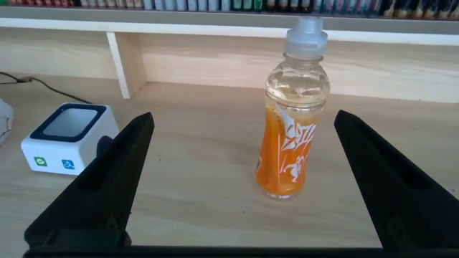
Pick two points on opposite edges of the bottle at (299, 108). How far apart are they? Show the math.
Actual size ≈ 5.9 cm
Opposite edges: (265, 99), (320, 114)
Apparent size = √((320 − 265)² + (114 − 99)²) = 57 px
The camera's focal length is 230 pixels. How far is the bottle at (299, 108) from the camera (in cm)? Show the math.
Depth = focal length × actual size ÷ apparent size = 230 × 5.9 ÷ 57 = 23.8 cm
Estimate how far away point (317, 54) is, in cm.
22.2
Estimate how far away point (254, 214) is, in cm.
30.9
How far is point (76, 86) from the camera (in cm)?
61.9
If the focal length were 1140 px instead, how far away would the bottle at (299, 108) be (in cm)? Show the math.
Depth = focal length × actual size ÷ apparent size = 1140 × 5.9 ÷ 57 = 118.0 cm
